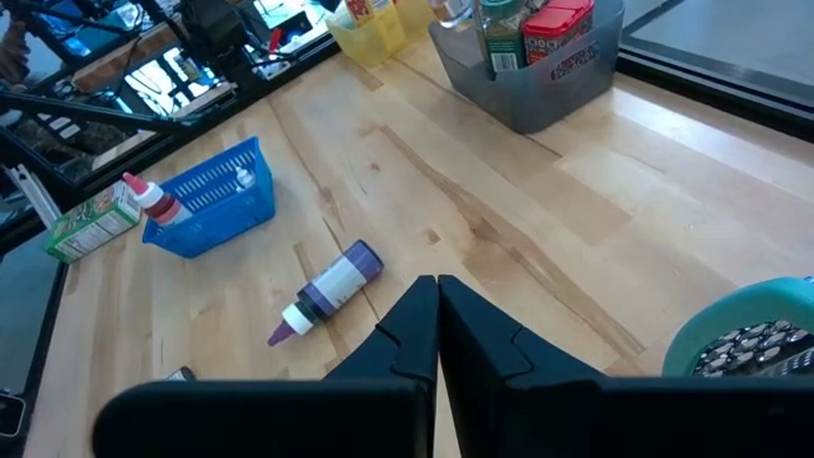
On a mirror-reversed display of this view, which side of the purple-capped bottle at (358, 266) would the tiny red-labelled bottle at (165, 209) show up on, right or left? right
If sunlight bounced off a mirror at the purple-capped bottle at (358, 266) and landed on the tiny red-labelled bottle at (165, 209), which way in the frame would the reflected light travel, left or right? left
